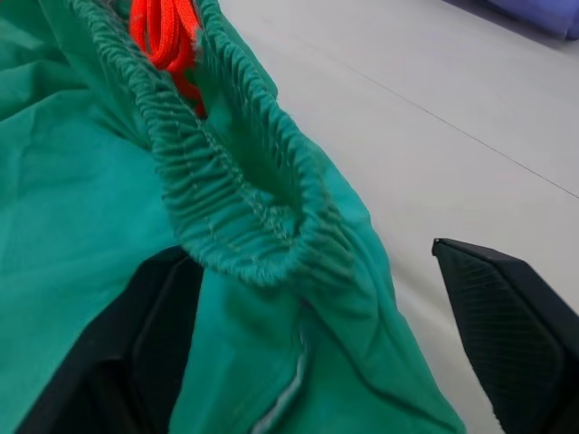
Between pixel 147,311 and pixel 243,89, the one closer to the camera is pixel 147,311.
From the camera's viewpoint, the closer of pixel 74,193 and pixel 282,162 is pixel 282,162.
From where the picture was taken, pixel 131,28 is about 11.8 cm away.
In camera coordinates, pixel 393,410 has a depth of 10.2 cm.
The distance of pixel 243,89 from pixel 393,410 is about 9.9 cm.
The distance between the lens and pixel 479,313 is 8.0 cm.
